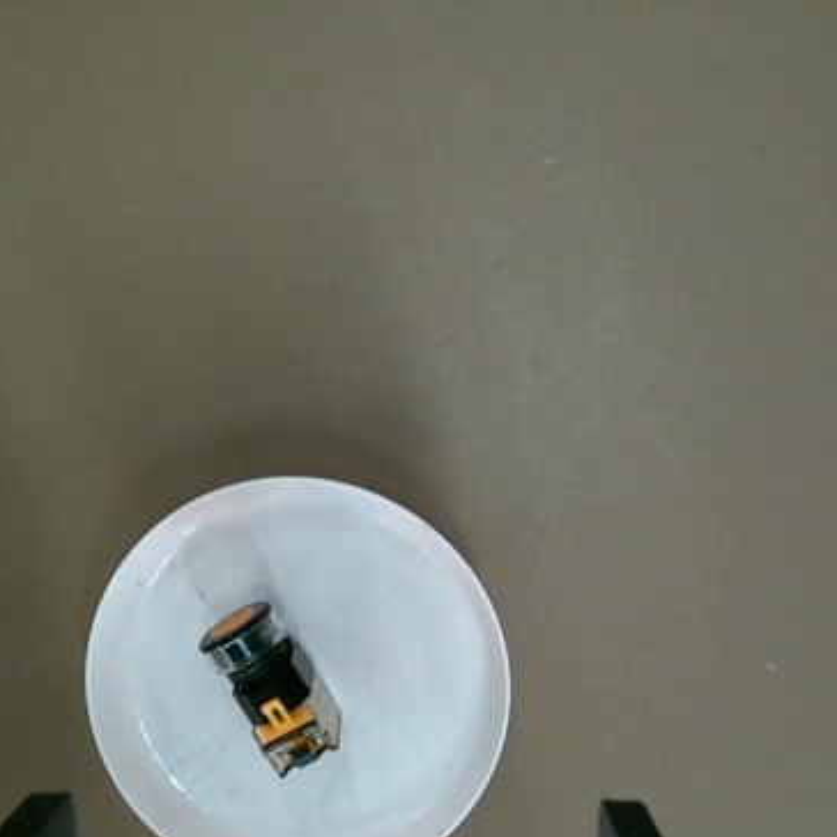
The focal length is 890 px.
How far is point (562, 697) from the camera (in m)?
0.400
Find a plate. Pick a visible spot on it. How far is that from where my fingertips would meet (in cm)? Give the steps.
Where the fingertips would meet: at (344, 822), depth ≈ 16.4 cm
Plate: at (394, 622), depth ≈ 39.2 cm
Ahead = object depth - fingertip depth = 39.2 - 16.4 = 22.8 cm
Right of the fingertips ≈ 0.7 cm
Down from the fingertips ≈ -0.5 cm
Straight-line distance = √(ahead² + right² + down²) = √(22.8² + 0.7² + (-0.5)²) = 22.8 cm
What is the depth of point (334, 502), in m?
0.383
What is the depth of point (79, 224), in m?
0.386
